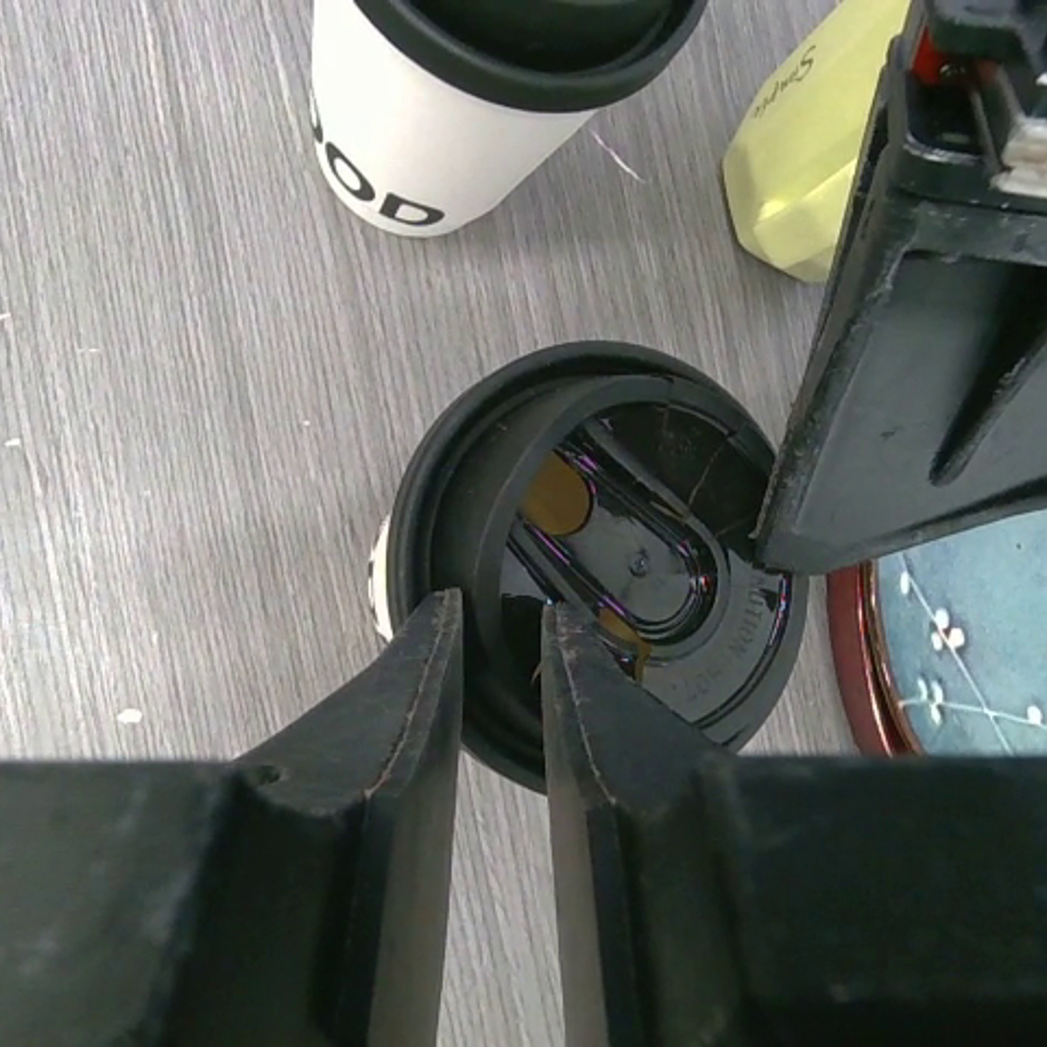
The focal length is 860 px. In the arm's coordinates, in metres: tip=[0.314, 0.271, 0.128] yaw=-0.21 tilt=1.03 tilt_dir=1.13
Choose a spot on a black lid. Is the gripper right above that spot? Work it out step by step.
Black lid: at (542, 55)
Where the gripper would land: (497, 625)
Gap right in the image: about 0.010 m
Gap up in the image: about 0.113 m
Image right, in the arm's axes = (cos(yaw), sin(yaw)) = (cos(-0.21), sin(-0.21)) = (0.978, -0.208)
Image up, in the arm's axes = (-sin(yaw), cos(yaw)) = (0.208, 0.978)
Move = gap right * image right + gap up * image up = 0.010 * (0.978, -0.208) + 0.113 * (0.208, 0.978) = (0.033, 0.108) m
New position = tip + move = (0.314, 0.271) + (0.033, 0.108) = (0.347, 0.379) m
Distance to move = sqrt(0.033^2 + 0.108^2) = 0.113 m
Lined up (within 0.02 m)? 0.113 >= 0.02, so no
